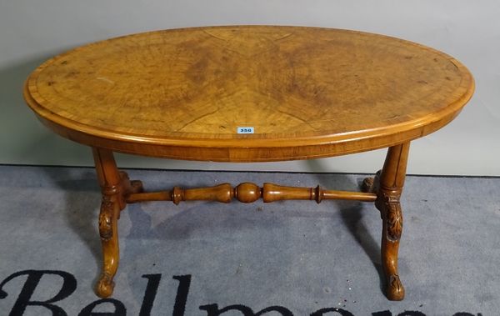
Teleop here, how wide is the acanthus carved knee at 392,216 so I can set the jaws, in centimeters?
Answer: The acanthus carved knee at 392,216: about 4.1 centimeters.
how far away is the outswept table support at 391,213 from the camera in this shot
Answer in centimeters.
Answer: Around 177.1 centimeters.
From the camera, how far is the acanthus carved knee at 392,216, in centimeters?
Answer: That's 176.3 centimeters.
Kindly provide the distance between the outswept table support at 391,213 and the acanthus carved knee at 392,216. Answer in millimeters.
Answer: It's about 11 millimeters.
